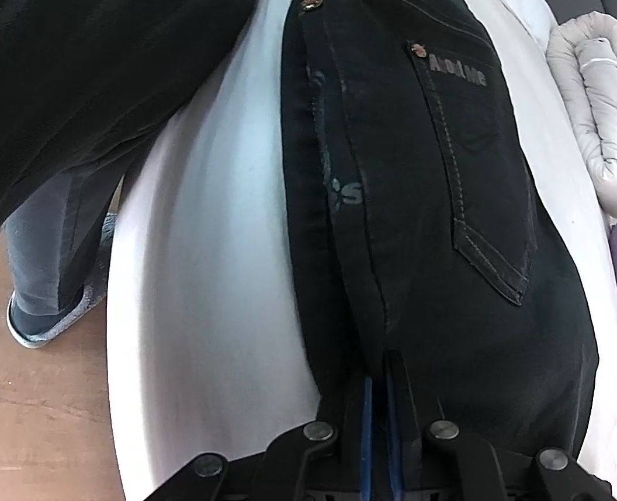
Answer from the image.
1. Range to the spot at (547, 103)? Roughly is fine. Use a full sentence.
Measured from the camera, the spot at (547, 103) is 58 cm away.
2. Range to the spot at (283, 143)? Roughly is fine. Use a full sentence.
Measured from the camera, the spot at (283, 143) is 14 cm away.
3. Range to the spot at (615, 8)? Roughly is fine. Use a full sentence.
Measured from the camera, the spot at (615, 8) is 95 cm away.
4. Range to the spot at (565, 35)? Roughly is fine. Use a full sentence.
Measured from the camera, the spot at (565, 35) is 86 cm away.
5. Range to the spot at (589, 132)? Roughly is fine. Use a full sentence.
Measured from the camera, the spot at (589, 132) is 76 cm away.
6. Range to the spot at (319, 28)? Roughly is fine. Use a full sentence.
Measured from the camera, the spot at (319, 28) is 14 cm away.
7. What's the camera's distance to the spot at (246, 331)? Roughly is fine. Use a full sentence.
The spot at (246, 331) is at a depth of 13 cm.
